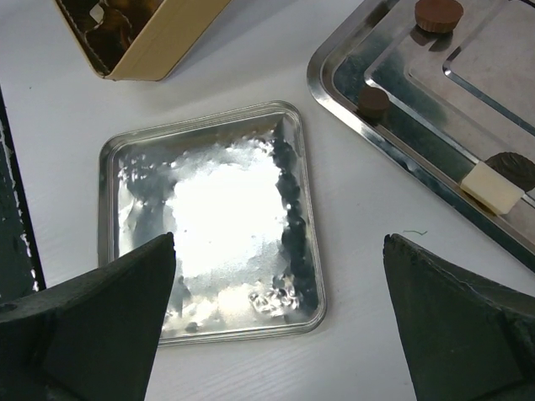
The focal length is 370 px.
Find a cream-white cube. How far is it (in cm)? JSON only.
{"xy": [485, 185], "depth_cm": 25.4}
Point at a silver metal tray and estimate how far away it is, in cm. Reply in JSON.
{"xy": [521, 85], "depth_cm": 27.7}
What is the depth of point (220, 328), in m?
0.28
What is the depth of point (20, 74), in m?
0.38
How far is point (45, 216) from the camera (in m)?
0.34
